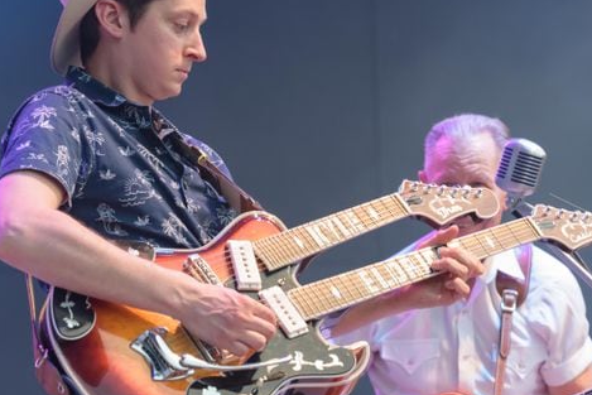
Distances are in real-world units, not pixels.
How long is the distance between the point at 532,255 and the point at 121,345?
302 cm

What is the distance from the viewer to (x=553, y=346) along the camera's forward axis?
6.42m

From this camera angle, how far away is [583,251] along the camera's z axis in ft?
30.5

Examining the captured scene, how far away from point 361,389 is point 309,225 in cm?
494

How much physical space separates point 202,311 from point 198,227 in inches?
22.8

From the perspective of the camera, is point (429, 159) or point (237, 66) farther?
point (237, 66)

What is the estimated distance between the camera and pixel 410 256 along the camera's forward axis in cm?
470

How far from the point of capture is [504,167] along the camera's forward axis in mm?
4598

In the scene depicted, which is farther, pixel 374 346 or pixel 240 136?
pixel 240 136

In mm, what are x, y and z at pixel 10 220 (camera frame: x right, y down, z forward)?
(-439, 35, 3679)

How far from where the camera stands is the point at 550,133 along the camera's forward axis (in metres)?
9.47

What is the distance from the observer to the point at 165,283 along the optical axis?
12.4ft

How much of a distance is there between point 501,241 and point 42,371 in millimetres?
1247

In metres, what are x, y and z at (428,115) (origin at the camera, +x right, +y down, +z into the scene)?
(0.53, -0.33, 9.50)

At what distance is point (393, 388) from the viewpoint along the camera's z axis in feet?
21.7

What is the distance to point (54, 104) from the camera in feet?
13.5

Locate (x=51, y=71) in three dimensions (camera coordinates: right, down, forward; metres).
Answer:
(-0.98, -0.51, 9.59)

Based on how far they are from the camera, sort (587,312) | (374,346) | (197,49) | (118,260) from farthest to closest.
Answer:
(587,312) → (374,346) → (197,49) → (118,260)

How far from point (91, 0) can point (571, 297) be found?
2479mm

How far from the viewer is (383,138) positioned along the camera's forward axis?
948cm

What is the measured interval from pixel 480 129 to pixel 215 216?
2.32 m

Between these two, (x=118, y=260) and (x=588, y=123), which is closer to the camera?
(x=118, y=260)

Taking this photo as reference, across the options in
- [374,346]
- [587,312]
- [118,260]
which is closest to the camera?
[118,260]
